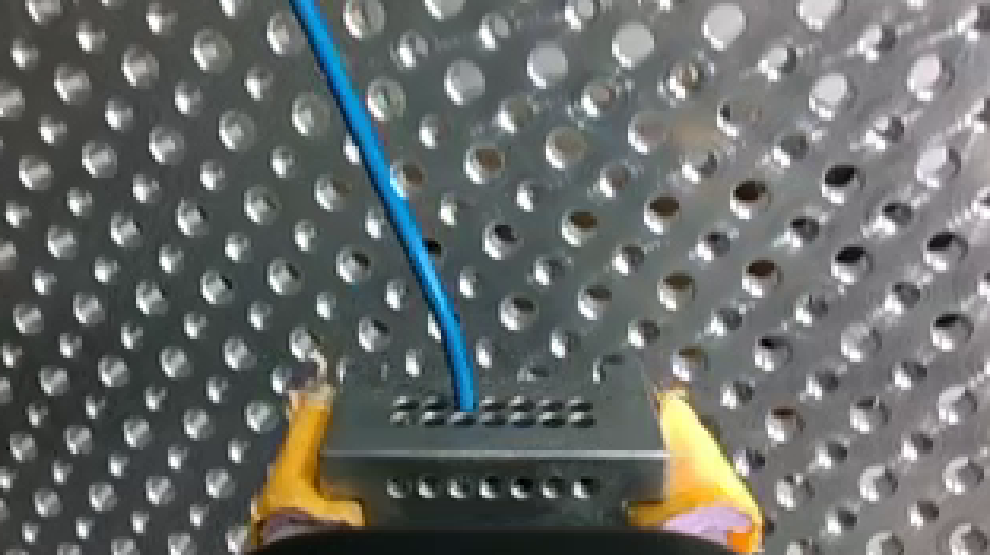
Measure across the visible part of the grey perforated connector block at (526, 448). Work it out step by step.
Real size ≈ 4.1 cm
Edge pixels: (320, 461), (663, 441)
Apparent size = √((663 − 320)² + (461 − 441)²) = 344 px
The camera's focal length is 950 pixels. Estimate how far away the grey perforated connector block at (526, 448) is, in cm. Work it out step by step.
Distance = focal length × real size ÷ apparent size = 950 × 4.1 ÷ 344 = 11.3 cm
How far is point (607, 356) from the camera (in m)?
0.245
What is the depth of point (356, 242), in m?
0.246
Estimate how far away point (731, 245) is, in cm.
22.8
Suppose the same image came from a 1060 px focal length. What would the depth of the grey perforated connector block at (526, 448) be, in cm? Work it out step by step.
Distance = focal length × real size ÷ apparent size = 1060 × 4.1 ÷ 344 = 12.6 cm
